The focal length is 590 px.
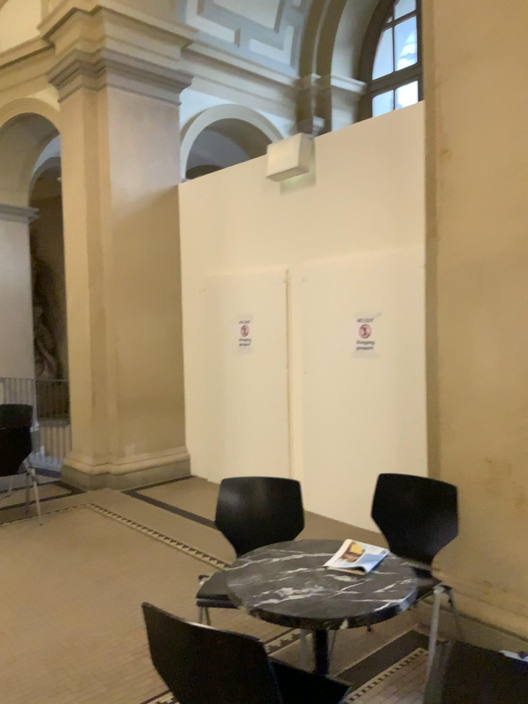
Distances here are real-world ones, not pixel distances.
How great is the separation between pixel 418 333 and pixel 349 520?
158 centimetres

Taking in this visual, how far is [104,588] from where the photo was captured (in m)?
3.53

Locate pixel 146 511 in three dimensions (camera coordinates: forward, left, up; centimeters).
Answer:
(495, 100, -136)

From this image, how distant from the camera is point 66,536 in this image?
441cm

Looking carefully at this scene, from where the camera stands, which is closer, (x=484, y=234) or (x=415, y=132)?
(x=484, y=234)

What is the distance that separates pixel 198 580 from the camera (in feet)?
11.3

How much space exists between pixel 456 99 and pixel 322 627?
7.98 feet

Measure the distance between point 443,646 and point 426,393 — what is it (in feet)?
3.88

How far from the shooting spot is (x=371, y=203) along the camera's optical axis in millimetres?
4434

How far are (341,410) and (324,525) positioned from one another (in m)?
0.90

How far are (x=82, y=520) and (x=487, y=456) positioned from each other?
3.31m

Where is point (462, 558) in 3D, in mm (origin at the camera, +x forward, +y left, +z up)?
(2920, -977, -1033)

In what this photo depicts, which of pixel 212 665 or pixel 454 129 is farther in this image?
pixel 454 129

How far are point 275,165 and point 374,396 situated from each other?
6.95 ft

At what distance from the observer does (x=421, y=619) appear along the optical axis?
305cm

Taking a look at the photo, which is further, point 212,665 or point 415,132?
point 415,132

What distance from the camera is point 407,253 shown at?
165 inches

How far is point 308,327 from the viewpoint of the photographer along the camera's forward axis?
4.92 meters

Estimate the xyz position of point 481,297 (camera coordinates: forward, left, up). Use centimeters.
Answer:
(279, -103, 25)

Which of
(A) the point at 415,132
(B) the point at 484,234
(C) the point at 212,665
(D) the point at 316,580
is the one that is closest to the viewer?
(C) the point at 212,665

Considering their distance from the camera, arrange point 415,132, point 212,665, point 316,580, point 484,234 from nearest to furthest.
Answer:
point 212,665, point 316,580, point 484,234, point 415,132

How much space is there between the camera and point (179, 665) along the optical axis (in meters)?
1.60

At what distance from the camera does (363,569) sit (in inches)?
79.7
